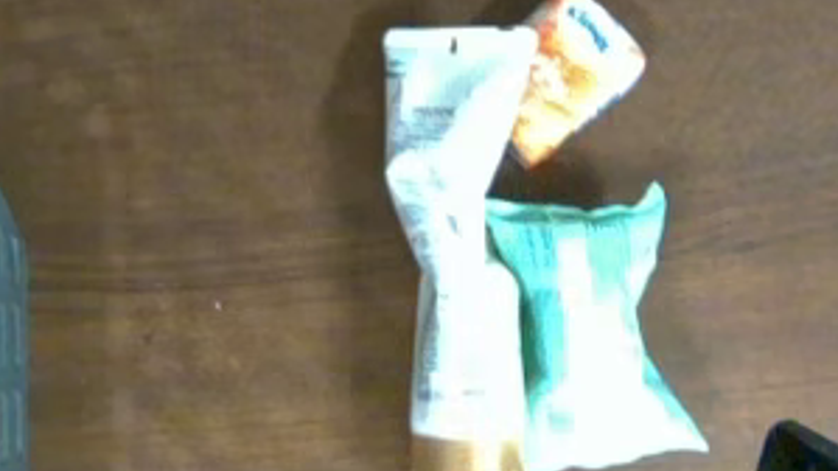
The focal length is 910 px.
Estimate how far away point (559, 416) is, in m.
0.38
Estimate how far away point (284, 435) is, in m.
0.42
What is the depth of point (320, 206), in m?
0.44
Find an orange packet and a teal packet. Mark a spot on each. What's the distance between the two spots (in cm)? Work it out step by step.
Orange packet: pixel (589, 63), depth: about 41.9 cm
Teal packet: pixel (606, 413), depth: about 37.3 cm
Gap across the image: about 14.9 cm
Depth gap = 41.9 - 37.3 = 4.6 cm
Distance = sqrt(gap across the image^2 + depth gap^2) = sqrt(14.9^2 + 4.6^2) = 15.6 cm
